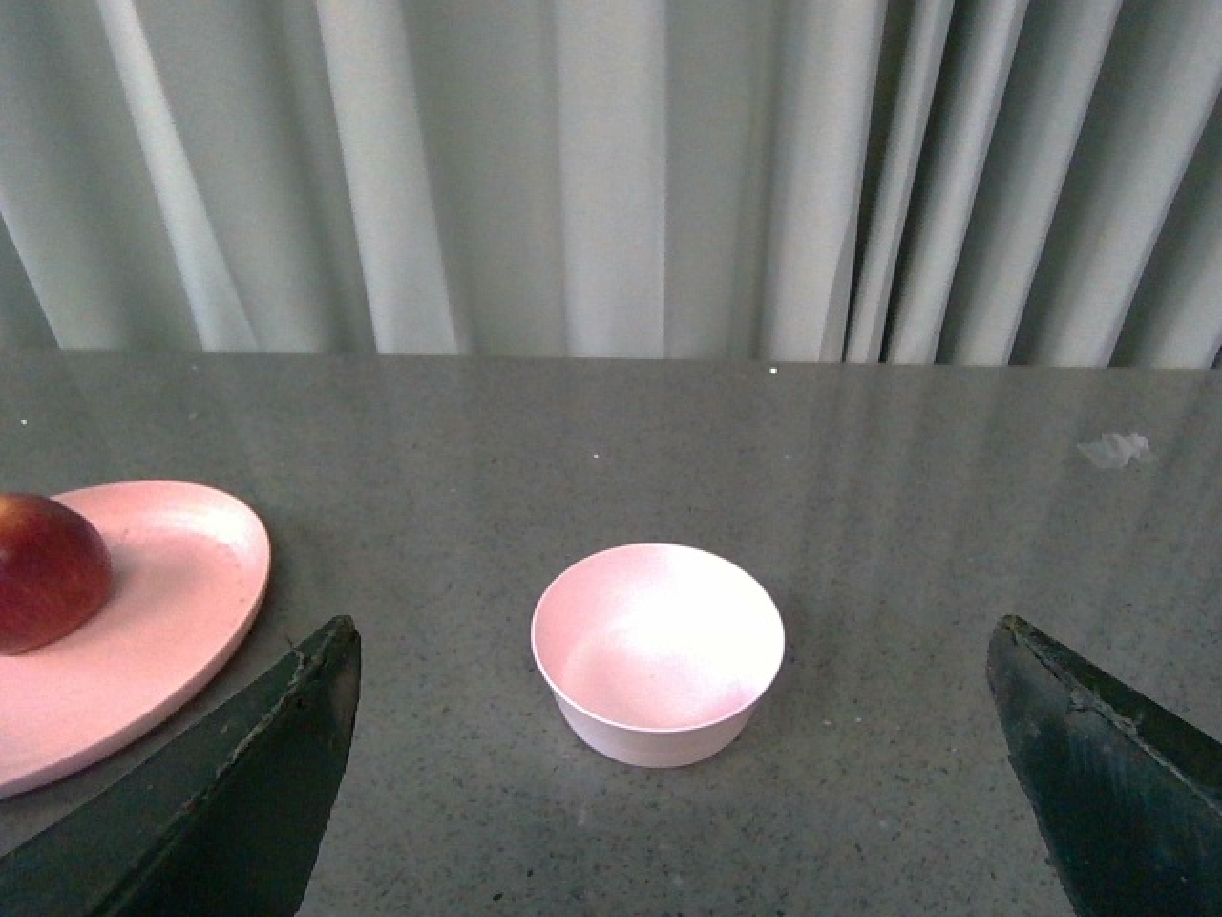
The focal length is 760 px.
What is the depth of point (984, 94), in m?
0.56
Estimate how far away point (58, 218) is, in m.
0.69
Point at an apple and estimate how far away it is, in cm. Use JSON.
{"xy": [58, 574], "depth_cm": 40.4}
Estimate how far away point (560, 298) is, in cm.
72.2
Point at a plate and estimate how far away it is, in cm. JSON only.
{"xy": [83, 696], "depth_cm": 38.6}
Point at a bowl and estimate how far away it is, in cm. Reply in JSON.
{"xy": [655, 639], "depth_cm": 42.3}
